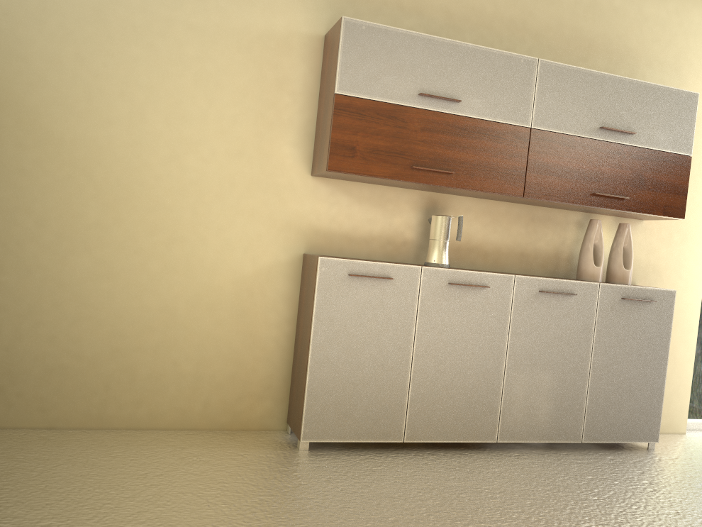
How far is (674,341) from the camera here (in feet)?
14.4

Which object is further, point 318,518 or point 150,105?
point 150,105

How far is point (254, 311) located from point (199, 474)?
0.97 meters

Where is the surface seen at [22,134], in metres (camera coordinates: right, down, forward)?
(-1.62, -0.64, 3.09)

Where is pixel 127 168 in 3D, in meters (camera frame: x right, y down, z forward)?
(-1.16, -0.49, 3.24)

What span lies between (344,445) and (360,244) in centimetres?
113

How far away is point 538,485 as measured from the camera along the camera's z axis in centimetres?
312

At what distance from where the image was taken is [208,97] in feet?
11.0

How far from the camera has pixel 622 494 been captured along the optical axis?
10.2 ft

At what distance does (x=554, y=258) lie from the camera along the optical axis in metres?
4.06

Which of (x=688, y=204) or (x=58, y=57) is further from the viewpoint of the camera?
(x=688, y=204)

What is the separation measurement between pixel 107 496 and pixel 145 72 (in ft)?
6.74

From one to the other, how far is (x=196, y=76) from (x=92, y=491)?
2077 mm

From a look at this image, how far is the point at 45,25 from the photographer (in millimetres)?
3093

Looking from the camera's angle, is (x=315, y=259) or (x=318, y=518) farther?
(x=315, y=259)

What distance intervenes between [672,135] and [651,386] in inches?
61.2

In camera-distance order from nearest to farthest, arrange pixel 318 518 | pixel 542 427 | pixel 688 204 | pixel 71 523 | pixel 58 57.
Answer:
pixel 71 523 < pixel 318 518 < pixel 58 57 < pixel 542 427 < pixel 688 204

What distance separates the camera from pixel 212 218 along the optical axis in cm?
339

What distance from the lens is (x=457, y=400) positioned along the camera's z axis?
3513 millimetres

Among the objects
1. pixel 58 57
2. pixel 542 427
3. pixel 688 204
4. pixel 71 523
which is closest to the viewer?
pixel 71 523

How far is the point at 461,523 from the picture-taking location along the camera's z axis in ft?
8.45

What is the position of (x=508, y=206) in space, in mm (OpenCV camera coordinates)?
(979, -358, 3930)

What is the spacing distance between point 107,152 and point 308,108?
3.58ft
